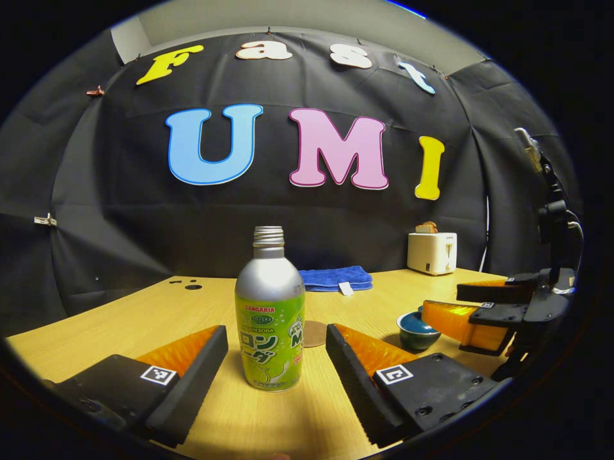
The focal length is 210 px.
Taking the teacup at (417,329) as the closer one, how much farther is the round brown coaster at (315,333) in cm? -> about 10.5 cm
When you look at this picture and think about how far things are from the camera, which would you say is nearer, the wooden table at (156,306) or the point at (419,126)? -> the wooden table at (156,306)
Which is nearer to us in this shot, the point at (383,115) or the point at (219,117)? -> the point at (219,117)
If I'm looking through this camera, how far away is the point at (206,149) in cm? -> about 52.9 cm
Need depth of the point at (178,200) from the camera. Measure in cm. -> about 54.4 cm
